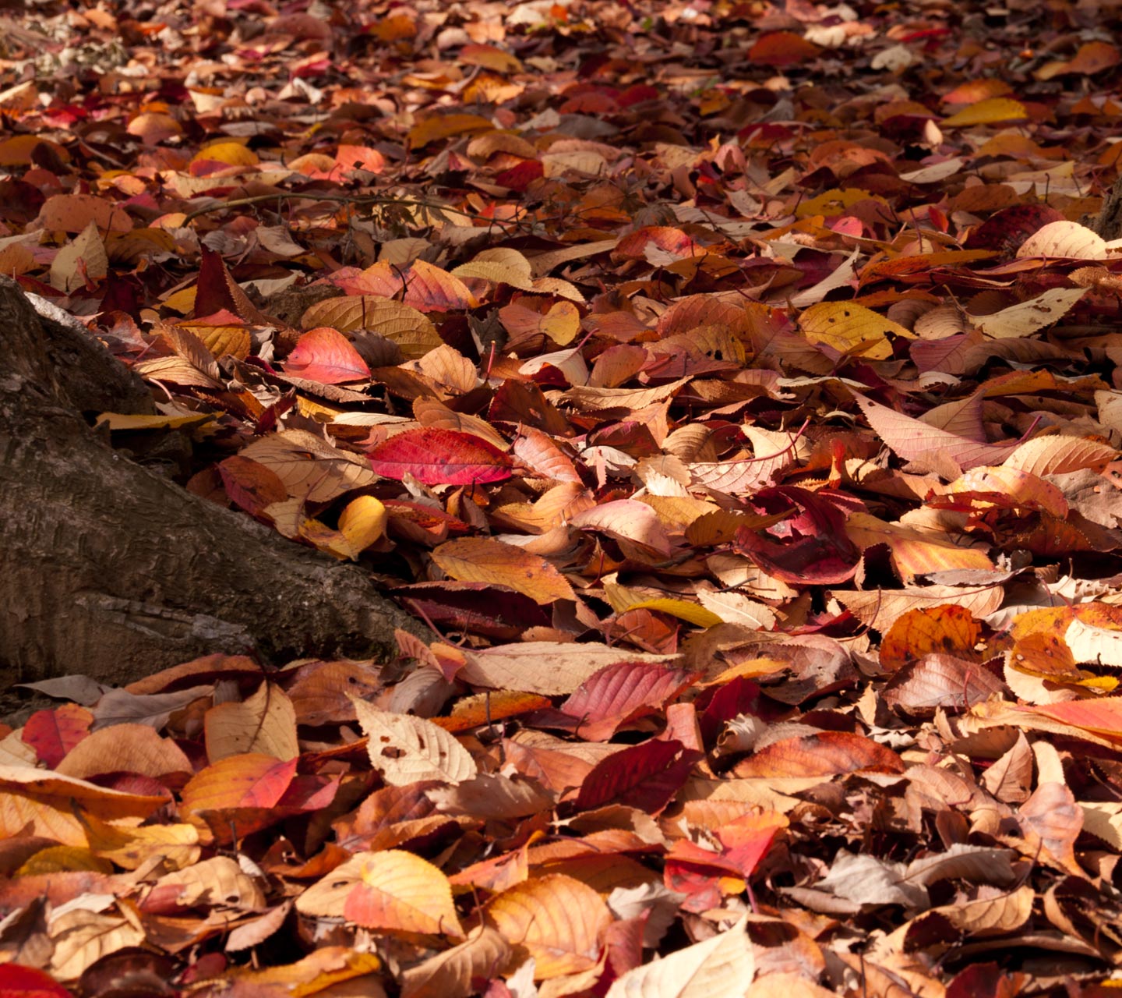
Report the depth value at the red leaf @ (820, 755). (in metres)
0.882 metres
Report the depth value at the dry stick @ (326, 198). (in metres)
1.449 metres
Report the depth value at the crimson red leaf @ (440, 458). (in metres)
1.074 metres
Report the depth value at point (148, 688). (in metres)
0.916 metres
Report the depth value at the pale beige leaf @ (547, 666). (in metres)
0.941 metres
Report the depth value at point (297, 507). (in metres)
1.023 metres
